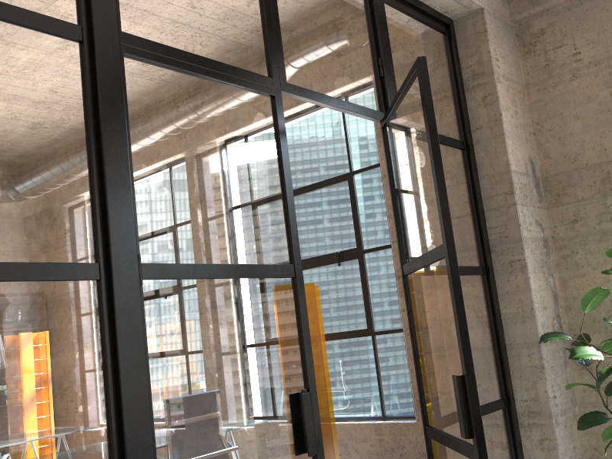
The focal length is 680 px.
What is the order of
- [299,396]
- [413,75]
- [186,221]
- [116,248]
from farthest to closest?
[413,75], [299,396], [186,221], [116,248]

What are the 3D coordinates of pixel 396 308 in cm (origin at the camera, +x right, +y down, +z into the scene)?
(67, 58, 503)

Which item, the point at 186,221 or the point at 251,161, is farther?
the point at 251,161

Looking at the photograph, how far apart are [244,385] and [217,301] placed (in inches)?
12.2

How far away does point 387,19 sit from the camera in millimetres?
3691

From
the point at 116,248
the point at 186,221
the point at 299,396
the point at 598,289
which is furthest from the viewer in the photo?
the point at 598,289

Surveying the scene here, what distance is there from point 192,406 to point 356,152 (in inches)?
135

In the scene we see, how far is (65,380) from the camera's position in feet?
6.20

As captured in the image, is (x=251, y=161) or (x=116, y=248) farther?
(x=251, y=161)

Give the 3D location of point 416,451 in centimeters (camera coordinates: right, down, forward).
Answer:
(77, 156, 479)

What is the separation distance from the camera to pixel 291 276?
8.78 ft

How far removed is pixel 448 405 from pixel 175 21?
1840 millimetres

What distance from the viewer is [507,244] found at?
3.96 metres

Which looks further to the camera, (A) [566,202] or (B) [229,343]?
(A) [566,202]

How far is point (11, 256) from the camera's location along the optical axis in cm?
184

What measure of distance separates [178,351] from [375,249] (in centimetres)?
311

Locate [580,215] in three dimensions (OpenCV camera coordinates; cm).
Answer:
(166, -9, 413)

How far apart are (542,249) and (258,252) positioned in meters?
2.20

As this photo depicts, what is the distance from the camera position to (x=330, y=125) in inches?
217

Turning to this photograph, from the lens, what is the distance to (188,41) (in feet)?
8.26

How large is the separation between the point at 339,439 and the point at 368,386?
1.56 feet

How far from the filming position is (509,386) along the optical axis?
3.87 m

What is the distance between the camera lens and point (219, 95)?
8.47 ft
